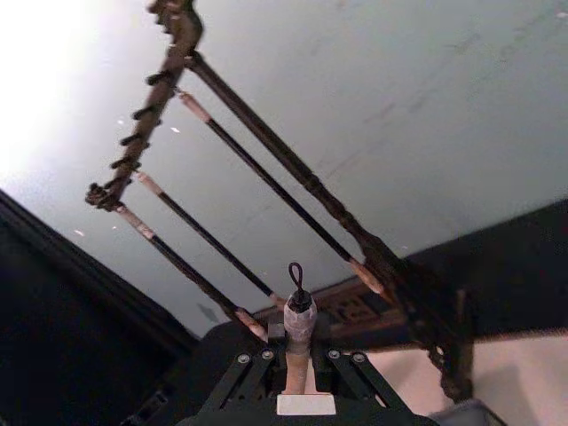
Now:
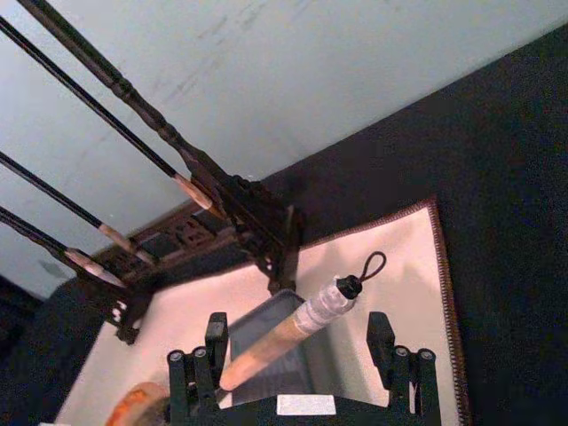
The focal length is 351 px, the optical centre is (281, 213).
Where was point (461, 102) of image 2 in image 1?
out of view
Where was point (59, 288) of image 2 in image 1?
[213, 331]
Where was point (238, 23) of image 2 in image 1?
[406, 107]
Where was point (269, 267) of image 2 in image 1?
[442, 361]
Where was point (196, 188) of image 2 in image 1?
[369, 272]
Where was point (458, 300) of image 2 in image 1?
out of view
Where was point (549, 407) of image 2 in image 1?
out of view
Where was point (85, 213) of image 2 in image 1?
[260, 282]
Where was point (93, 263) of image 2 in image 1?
[257, 324]
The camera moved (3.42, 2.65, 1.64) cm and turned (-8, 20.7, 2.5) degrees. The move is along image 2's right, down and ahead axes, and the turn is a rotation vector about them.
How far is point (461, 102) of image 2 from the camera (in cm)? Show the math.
Match in image 1: out of view, so can't triangulate
Depth by eye ~ 31.9 cm
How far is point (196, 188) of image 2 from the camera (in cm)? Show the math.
Match in image 1: (369, 272)
Lens distortion: small
Without the rotation = (369, 272) rotated by (8, -20.7, -2.5) degrees = (241, 220)
Parallax in x = 241 - 196 = 45 px
Pixels from centre = 241 - 281 = -40 px
Depth = (focal length * move right - pixels from centre * move ahead) / parallax = (351 * 3.42 - (-40) * 1.64) / 45 = (1200.42 - (-65.6)) / 45 = 1266.02 / 45 = 28.1 cm
